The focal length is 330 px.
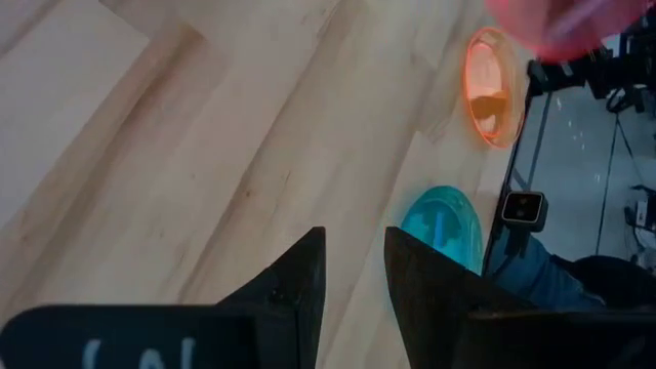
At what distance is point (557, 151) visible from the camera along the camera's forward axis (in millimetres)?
2829

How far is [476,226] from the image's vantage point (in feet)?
1.298

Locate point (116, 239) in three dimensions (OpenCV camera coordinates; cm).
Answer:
(-12.4, 3.0, 19.0)

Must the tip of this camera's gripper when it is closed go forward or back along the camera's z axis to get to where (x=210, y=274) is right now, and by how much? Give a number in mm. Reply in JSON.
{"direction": "forward", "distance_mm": 114}

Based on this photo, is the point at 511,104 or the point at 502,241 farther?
the point at 511,104

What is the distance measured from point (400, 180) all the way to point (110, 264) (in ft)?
0.833

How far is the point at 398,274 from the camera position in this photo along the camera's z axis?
0.089 metres

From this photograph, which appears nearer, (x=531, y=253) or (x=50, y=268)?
(x=50, y=268)

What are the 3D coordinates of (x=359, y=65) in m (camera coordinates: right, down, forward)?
(0.027, -0.114, 0.307)

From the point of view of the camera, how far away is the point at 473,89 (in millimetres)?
422

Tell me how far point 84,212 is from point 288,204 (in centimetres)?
13.0

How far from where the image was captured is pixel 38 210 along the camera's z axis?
17.0cm

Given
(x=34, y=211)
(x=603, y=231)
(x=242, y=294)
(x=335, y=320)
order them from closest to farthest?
(x=242, y=294), (x=34, y=211), (x=335, y=320), (x=603, y=231)

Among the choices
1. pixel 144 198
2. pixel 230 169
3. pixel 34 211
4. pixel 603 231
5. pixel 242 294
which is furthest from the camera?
pixel 603 231

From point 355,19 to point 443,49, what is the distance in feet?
0.451

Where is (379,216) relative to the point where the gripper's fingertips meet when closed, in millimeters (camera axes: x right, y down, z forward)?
(38, 9, 212)

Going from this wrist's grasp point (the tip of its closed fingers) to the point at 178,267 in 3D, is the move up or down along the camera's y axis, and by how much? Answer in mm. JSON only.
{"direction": "down", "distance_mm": 31}

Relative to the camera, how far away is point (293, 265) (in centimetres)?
7.6

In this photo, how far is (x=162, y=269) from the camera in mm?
205

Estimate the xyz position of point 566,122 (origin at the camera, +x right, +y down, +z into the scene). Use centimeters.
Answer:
(212.7, -59.0, 296.1)

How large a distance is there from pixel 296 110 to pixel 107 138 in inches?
5.18

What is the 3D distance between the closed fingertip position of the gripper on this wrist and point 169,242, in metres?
0.149

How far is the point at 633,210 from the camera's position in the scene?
4164 mm

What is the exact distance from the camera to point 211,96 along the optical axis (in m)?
0.225

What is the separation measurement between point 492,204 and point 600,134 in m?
4.082

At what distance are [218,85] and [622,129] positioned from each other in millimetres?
5232

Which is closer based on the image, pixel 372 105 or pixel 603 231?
pixel 372 105
